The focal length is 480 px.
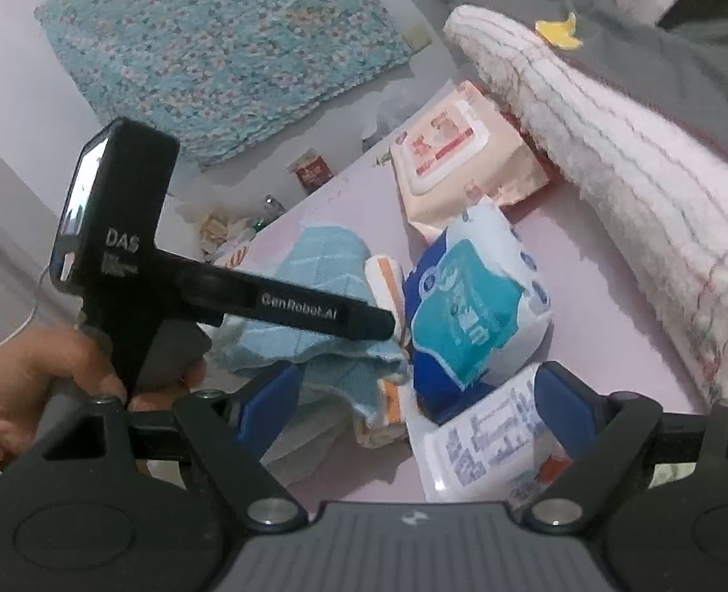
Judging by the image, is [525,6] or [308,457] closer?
[308,457]

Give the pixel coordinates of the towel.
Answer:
[324,263]

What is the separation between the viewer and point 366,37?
158.9 cm

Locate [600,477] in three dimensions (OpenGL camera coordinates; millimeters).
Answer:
(34, -28, -63)

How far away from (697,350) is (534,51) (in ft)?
0.797

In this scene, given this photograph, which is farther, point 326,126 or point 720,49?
point 326,126

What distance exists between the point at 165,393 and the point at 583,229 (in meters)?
0.248

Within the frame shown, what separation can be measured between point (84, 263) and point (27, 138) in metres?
1.788

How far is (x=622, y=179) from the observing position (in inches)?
7.39

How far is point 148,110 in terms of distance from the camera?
174.1cm

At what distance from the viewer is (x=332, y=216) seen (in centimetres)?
56.8

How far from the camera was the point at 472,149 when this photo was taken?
32.6 cm

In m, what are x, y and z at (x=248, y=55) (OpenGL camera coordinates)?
(-0.454, 0.888, -1.634)

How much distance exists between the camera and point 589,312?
0.755 feet

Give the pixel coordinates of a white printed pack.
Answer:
[486,444]

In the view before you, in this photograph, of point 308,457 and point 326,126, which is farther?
point 326,126

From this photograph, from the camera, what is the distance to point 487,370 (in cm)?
21.6

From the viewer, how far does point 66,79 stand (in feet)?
5.481

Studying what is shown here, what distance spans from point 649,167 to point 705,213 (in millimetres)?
38

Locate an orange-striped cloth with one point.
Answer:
(386, 276)
